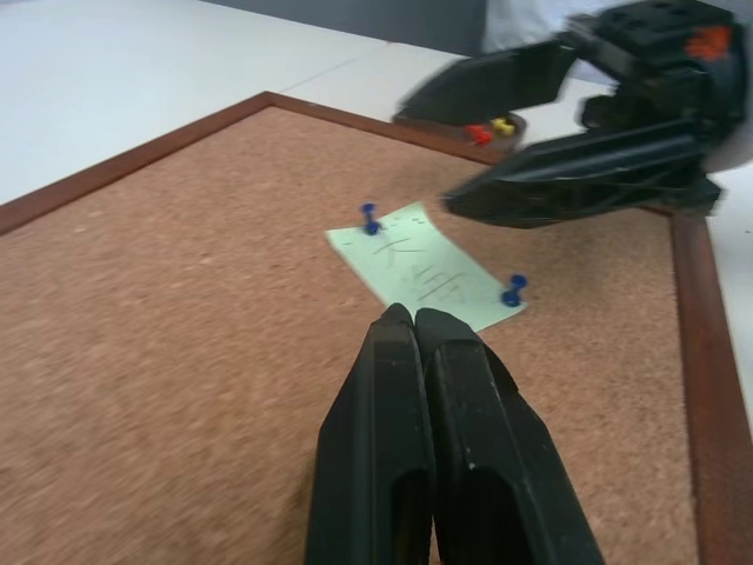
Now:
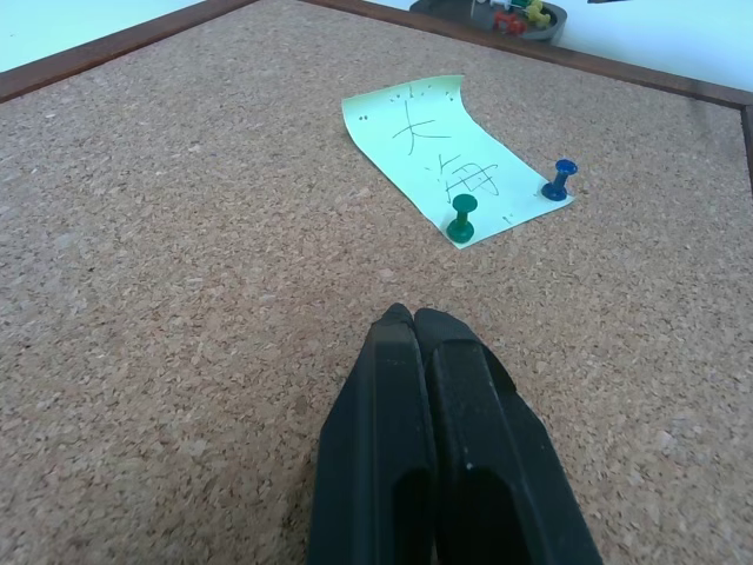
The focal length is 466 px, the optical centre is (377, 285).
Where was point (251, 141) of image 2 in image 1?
[253, 253]
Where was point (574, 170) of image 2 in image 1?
[525, 284]
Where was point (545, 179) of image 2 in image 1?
[503, 287]
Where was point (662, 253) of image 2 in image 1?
[599, 354]
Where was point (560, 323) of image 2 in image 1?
hidden
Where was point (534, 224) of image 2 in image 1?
[494, 329]
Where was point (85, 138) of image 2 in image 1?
[110, 251]
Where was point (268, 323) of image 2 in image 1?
[271, 425]
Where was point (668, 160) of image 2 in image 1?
[608, 266]
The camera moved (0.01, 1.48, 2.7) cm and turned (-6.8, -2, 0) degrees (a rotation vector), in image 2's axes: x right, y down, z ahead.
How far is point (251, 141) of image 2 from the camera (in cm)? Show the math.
Same point in image 1: (253, 253)
Lens distortion: small
Corrected for the turn = (253, 253) rotated by (6.8, 2, 0) degrees = (269, 197)
Disparity in y = 197 - 141 = 56 px
Pixels from centre = 197 - 285 = -88 px
Depth = (focal length * move down - pixels from centre * move ahead) / disparity = (466 * 1.48 - (-88) * 2.7) / 56 = (689.68 - (-237.6)) / 56 = 927.28 / 56 = 16.6 cm
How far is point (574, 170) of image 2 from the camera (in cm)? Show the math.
Same point in image 1: (525, 284)
Lens distortion: small
Corrected for the turn = (525, 284) rotated by (6.8, 2, 0) degrees = (544, 228)
Disparity in y = 228 - 170 = 58 px
Pixels from centre = 228 - 285 = -57 px
Depth = (focal length * move down - pixels from centre * move ahead) / disparity = (466 * 1.48 - (-57) * 2.7) / 58 = (689.68 - (-153.9)) / 58 = 843.58 / 58 = 14.5 cm
